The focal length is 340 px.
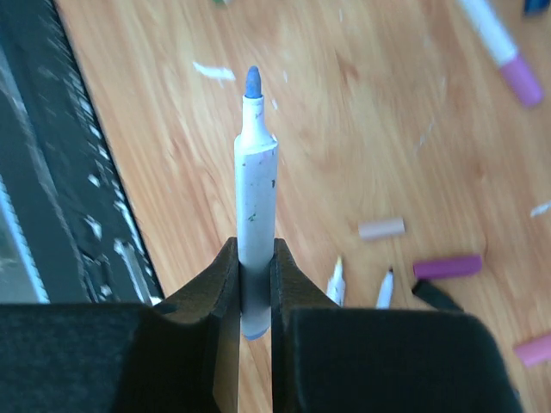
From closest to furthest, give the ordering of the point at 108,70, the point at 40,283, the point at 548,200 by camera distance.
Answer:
1. the point at 548,200
2. the point at 108,70
3. the point at 40,283

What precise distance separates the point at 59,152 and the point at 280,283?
0.949 ft

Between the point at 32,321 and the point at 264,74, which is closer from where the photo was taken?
the point at 32,321

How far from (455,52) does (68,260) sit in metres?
0.356

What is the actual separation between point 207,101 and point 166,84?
0.038m

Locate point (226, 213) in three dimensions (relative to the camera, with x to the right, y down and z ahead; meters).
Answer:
(-0.037, 0.008, 0.267)

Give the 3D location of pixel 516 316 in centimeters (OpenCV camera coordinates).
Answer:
(16.6, 7.6, 22.6)

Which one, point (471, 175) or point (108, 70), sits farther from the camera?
point (108, 70)

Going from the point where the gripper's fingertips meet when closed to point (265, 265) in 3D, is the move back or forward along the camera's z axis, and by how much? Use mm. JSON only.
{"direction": "back", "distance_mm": 35}

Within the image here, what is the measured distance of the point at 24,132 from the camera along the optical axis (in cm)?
30.3

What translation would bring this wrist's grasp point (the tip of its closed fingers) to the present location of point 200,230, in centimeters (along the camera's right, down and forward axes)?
(-5.3, 0.2, 12.5)

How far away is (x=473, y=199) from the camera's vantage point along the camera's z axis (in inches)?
8.84

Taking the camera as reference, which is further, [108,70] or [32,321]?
[108,70]

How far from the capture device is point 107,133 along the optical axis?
0.285m

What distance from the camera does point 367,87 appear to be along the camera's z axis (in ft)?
0.762

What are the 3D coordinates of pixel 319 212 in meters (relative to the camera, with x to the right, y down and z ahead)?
(0.035, 0.006, 0.250)

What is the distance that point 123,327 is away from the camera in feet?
0.114

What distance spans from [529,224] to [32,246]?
1.349 ft

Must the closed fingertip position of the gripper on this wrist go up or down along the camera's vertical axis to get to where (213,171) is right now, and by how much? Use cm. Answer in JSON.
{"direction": "up", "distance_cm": 4.5}

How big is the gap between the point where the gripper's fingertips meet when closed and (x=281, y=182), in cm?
11.2

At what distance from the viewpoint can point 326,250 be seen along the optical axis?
0.826ft

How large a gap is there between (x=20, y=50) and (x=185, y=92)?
0.165m

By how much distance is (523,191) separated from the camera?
21.7 cm

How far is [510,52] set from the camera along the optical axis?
7.89 inches

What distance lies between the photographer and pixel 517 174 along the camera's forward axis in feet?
0.711

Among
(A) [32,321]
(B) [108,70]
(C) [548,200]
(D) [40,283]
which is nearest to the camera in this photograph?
(A) [32,321]

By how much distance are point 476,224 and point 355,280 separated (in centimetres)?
9.2
